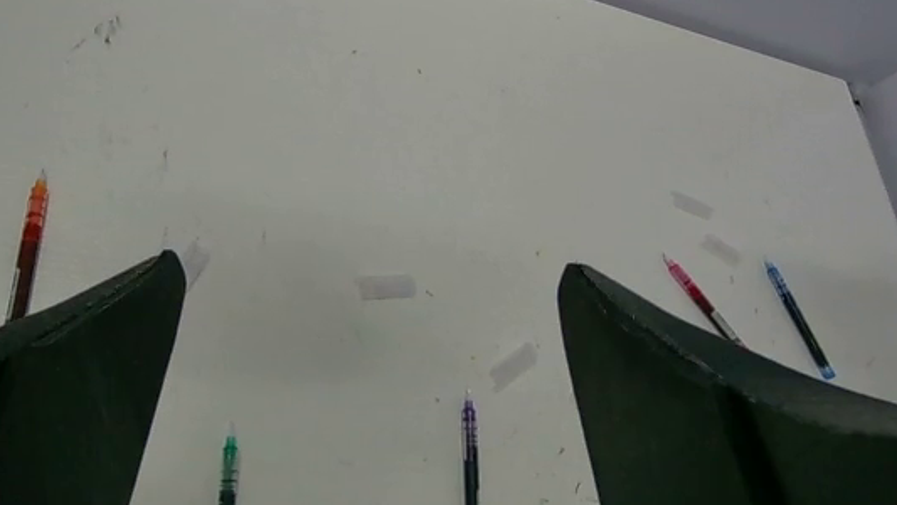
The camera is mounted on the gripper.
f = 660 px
[request] If a scanner read the photo column by column starting from the left, which would it reach first: the orange-red pen at (29, 246) or the purple-tipped pen at (468, 492)?
1) the orange-red pen 2) the purple-tipped pen
[reply] 1)
[request] Suppose a detector swapped the horizontal pixel positions of the purple-tipped pen at (468, 492) and the orange-red pen at (29, 246), with x growing rightward. Would the x-value it gives the purple-tipped pen at (468, 492) be too small or too large?
1) too small 2) too large
[reply] 1)
